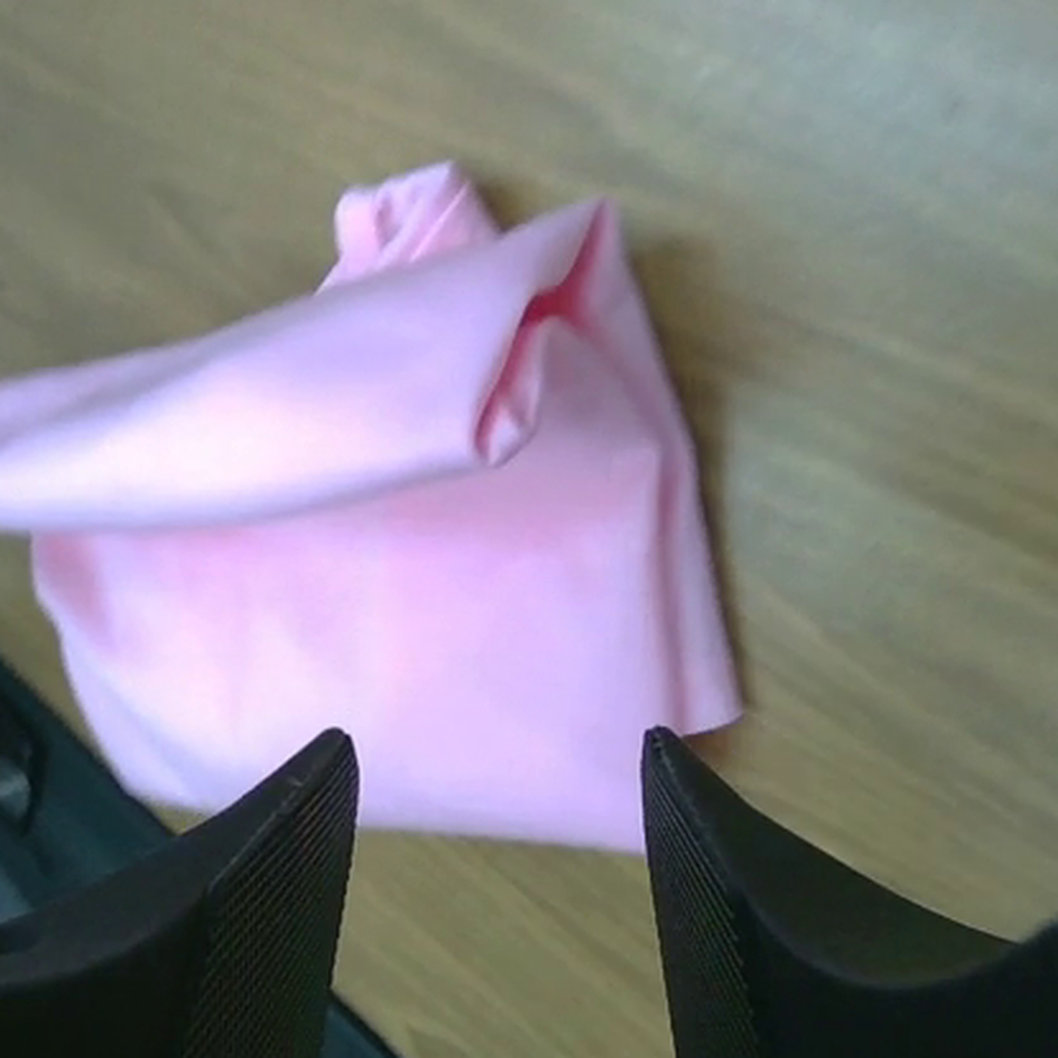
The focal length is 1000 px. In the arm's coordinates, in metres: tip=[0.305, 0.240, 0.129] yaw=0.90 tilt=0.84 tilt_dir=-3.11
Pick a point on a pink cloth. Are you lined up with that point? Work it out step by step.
Pink cloth: pixel (495, 630)
Spot straight below the gripper: (788, 592)
Gap right in the picture ≈ -0.068 m
Gap up in the picture ≈ -0.013 m
Picture right, in the arm's axes = (cos(yaw), sin(yaw)) = (cos(0.90), sin(0.90)) = (0.622, 0.783)
Picture up, in the arm's axes = (-sin(yaw), cos(yaw)) = (-0.783, 0.622)
Move = gap right * picture right + gap up * picture up = -0.068 * (0.622, 0.783) + (-0.013) * (-0.783, 0.622) = (-0.032, -0.061) m
Goal = tip + move = (0.305, 0.240) + (-0.032, -0.061) = (0.273, 0.179) m
Length of the move = sqrt((-0.032)^2 + (-0.061)^2) = 0.069 m
Lined up (within 0.02 m)? 0.069 >= 0.02, so no
